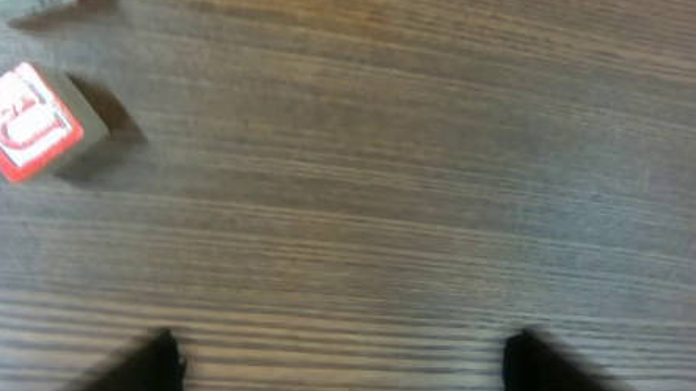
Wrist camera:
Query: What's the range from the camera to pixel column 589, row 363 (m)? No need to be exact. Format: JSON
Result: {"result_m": 0.25}
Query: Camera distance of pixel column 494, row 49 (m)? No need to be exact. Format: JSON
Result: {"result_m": 0.22}
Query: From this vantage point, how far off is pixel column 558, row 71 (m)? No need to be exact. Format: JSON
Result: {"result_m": 0.23}
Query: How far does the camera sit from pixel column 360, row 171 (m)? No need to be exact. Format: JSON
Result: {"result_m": 0.22}
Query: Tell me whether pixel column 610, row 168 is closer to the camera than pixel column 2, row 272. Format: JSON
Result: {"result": false}
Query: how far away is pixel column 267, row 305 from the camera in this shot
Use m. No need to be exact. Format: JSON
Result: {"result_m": 0.22}
